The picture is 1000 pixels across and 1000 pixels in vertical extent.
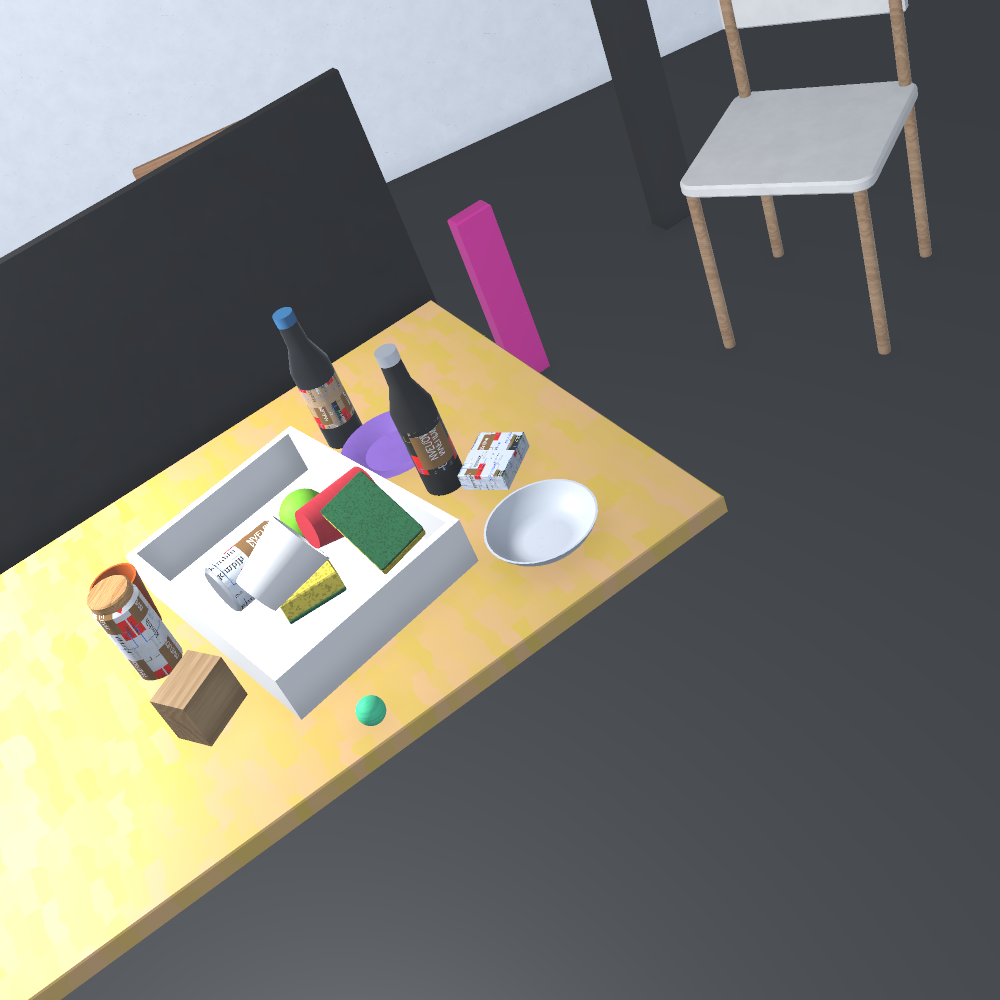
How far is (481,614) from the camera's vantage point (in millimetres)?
1555

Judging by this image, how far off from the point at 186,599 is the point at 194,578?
0.493ft

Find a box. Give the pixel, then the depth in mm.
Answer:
(493, 461), 1722 mm

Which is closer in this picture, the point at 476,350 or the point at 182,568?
the point at 182,568

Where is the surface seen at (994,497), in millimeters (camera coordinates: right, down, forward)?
(973, -5, 2499)

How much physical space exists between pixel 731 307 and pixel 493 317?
61.6 centimetres

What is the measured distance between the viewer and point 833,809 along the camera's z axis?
211.8 cm

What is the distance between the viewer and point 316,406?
185.5cm

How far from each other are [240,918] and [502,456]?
3.749ft

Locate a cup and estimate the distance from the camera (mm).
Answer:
(279, 565), 1578 mm

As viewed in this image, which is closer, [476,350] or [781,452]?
[476,350]

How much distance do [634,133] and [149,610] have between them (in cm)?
228.9

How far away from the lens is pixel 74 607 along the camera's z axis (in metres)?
1.831

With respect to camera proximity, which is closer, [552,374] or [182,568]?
[182,568]

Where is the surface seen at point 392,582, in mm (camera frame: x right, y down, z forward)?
(-131, 100, 1543)

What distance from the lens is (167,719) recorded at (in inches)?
60.52

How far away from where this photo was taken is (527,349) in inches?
127.42

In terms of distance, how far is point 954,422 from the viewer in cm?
268.4

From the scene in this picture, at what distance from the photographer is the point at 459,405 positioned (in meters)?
1.890
